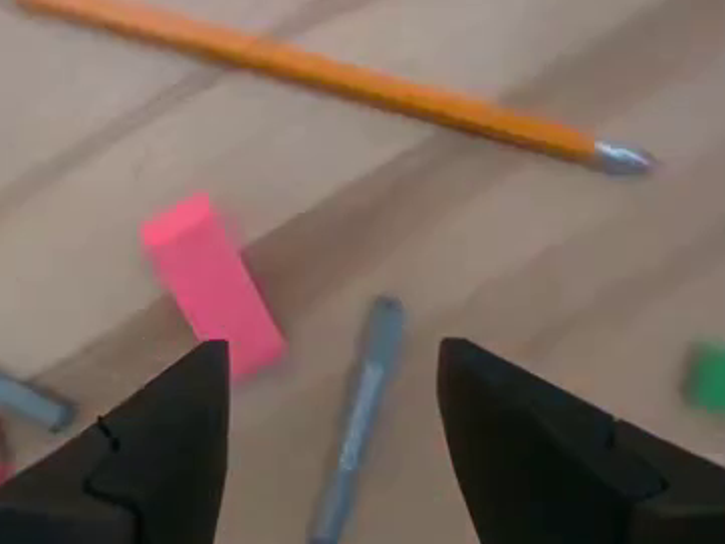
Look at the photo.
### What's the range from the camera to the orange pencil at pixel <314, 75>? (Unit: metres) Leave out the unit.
0.173

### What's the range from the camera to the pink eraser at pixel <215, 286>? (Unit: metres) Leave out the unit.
0.179

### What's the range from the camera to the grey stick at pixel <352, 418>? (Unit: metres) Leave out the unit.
0.193

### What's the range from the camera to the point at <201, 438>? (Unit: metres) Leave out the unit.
0.080

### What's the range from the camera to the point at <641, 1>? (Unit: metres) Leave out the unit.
0.196

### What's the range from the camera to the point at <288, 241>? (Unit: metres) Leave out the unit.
0.184

